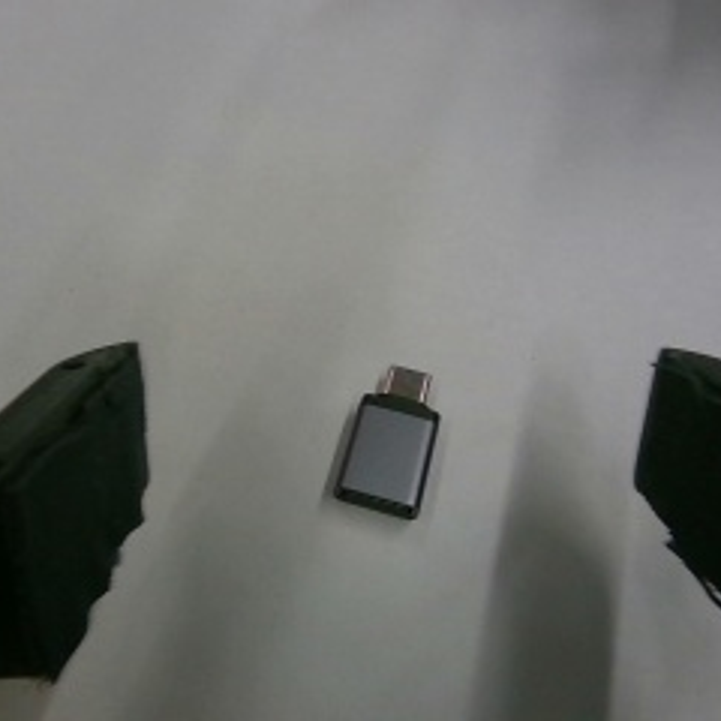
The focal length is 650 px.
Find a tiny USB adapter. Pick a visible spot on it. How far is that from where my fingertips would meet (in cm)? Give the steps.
Where the fingertips would meet: pixel (389, 404), depth: about 11.4 cm
Tiny USB adapter: pixel (398, 425), depth: about 11.4 cm
Ahead = object depth - fingertip depth = 11.4 - 11.4 = 0.0 cm
Right of the fingertips: about 0.2 cm
Down from the fingertips: about 0.4 cm
Total distance = sqrt(ahead^2 + right^2 + down^2) = sqrt(0.0^2 + 0.2^2 + 0.4^2) = 0.4 cm
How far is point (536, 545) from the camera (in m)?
0.111
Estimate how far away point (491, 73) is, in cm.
17.3
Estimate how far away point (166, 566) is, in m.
0.107
